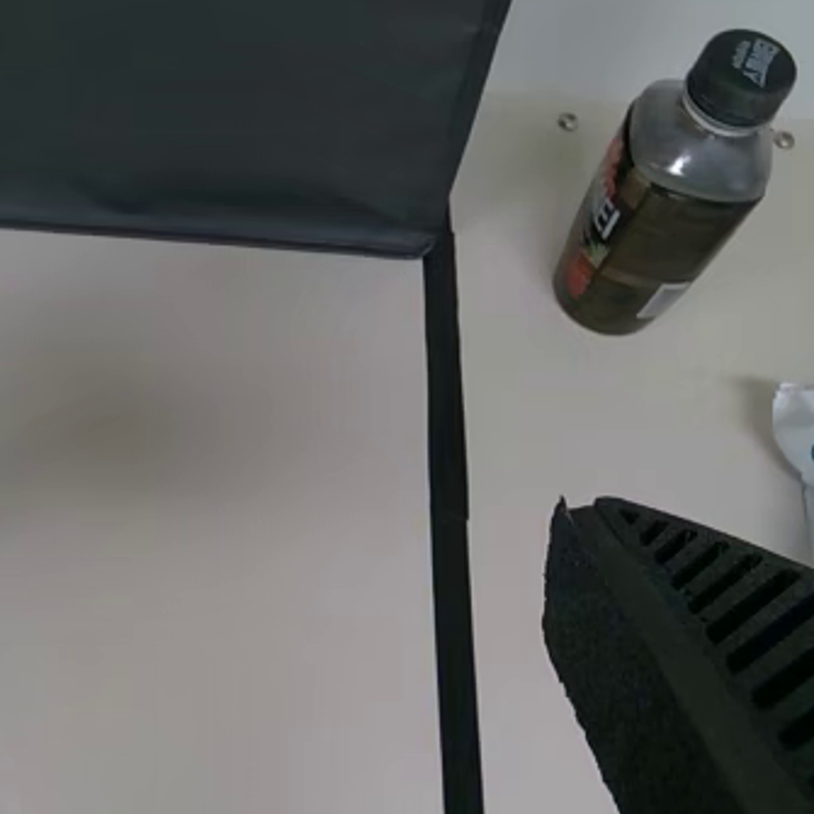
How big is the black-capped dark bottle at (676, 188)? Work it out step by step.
Real size ≈ 16.5 cm
Edges: (601, 332), (758, 35)
Size in the image = √((758 − 601)² + (332 − 35)²) = 336 px
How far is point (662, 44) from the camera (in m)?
0.571
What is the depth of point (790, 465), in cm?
50.2
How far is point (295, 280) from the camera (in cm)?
52.7
